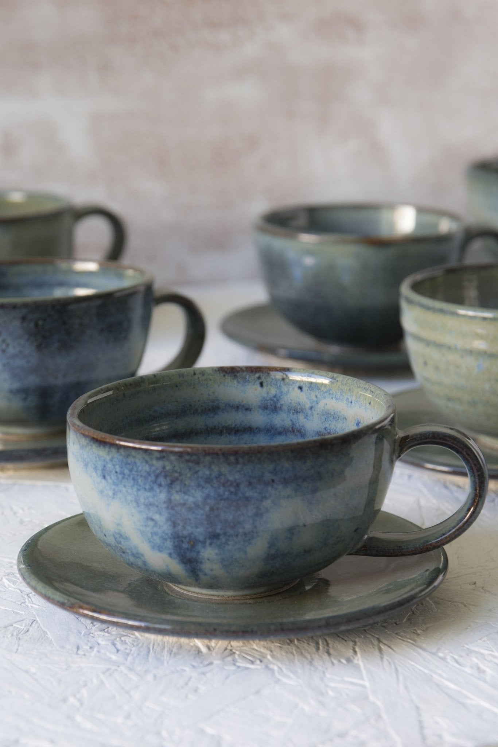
What's the straight distance from the cup foot ring at column 228, row 595 over to the teal ceramic bowl at column 246, row 475? A rough figure will do. Approximately 2 in
hmm, the teal ceramic bowl at column 246, row 475 or the cup rim at column 222, row 449, which one is actually larger The teal ceramic bowl
What's the biggest dimension of the saucer rim at column 205, row 627? A rough figure will do. Approximately 6 in
The length of the green glazed saucer at column 274, row 616 is what? A rough figure will do. Approximately 6 in
